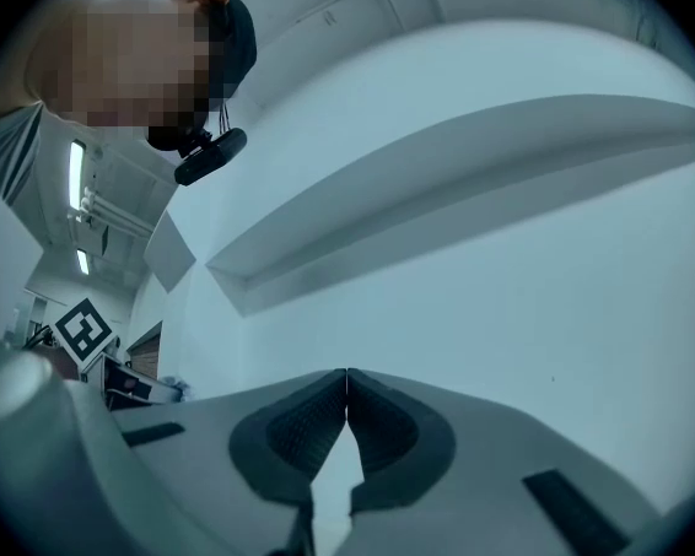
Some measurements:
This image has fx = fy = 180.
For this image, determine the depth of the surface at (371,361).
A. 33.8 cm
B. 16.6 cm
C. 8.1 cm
A
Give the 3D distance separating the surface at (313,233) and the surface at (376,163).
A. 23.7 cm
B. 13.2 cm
A
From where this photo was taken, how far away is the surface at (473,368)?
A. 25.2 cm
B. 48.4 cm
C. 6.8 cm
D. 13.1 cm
A
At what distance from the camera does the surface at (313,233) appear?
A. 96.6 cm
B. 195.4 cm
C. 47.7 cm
C
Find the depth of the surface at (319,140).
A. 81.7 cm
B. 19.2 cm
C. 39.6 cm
C
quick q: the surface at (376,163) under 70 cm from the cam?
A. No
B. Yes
B
